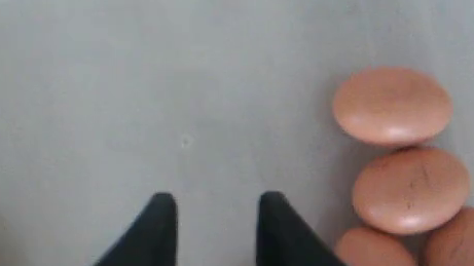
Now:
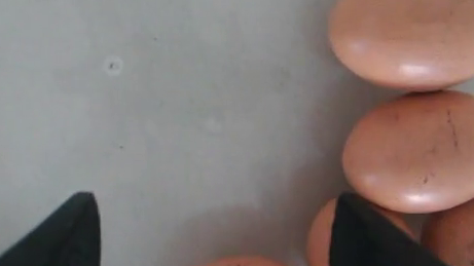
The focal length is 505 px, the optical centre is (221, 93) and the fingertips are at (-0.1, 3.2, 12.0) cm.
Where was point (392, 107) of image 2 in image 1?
[382, 159]
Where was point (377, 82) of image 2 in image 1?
[371, 142]
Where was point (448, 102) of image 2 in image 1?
[420, 153]
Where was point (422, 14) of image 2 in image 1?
[395, 94]
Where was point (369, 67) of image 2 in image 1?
[364, 132]
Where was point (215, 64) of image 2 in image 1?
[255, 138]
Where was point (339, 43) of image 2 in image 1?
[342, 118]
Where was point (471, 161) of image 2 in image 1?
[440, 191]
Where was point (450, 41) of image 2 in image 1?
[416, 111]
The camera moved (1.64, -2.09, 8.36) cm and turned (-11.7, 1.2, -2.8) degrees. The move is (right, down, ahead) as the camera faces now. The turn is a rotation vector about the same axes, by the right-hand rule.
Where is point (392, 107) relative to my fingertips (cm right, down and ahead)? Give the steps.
Match in image 1: (382, 159)
Lens distortion: small
Without the rotation = (382, 159) rotated by (11.7, -1.2, 2.8) degrees = (368, 63)
Disparity in y = 63 - 107 = -44 px
Pixels from centre = 63 - 93 = -30 px
Depth = (focal length · move down - pixels from centre · move ahead) / disparity = (505 · (-2.09) - (-30) · 8.36) / (-44) = (-1055.45 - (-250.8)) / (-44) = -804.65 / (-44) = 18.3 cm
Right of the camera = (x - centre x) · depth / focal length = (392 - 221) · 18.3 / 505 = 6.2 cm
Down from the camera = (y - centre y) · depth / focal length = (107 - 93) · 18.3 / 505 = 0.5 cm
Offset = (right, down, depth) - fingertips = (6.2, 0.5, 18.3) - (-0.1, 3.2, 12.0) = (6.3, -2.7, 6.3) cm
Would the fingertips close on that exact spot? no
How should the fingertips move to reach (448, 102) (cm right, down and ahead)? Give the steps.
Match in image 1: (420, 153)
Lens distortion: small
Without the rotation = (420, 153) rotated by (11.7, -1.2, 2.8) degrees = (406, 59)
Disparity in y = 59 - 102 = -43 px
Pixels from centre = 59 - 93 = -34 px
Depth = (focal length · move down - pixels from centre · move ahead) / disparity = (505 · (-2.09) - (-34) · 8.36) / (-43) = (-1055.45 - (-284.24)) / (-43) = -771.21 / (-43) = 17.9 cm
Right of the camera = (x - centre x) · depth / focal length = (448 - 221) · 17.9 / 505 = 8.0 cm
Down from the camera = (y - centre y) · depth / focal length = (102 - 93) · 17.9 / 505 = 0.3 cm
Offset = (right, down, depth) - fingertips = (8.0, 0.3, 17.9) - (-0.1, 3.2, 12.0) = (8.1, -2.9, 5.9) cm
Would the fingertips close on that exact spot? no
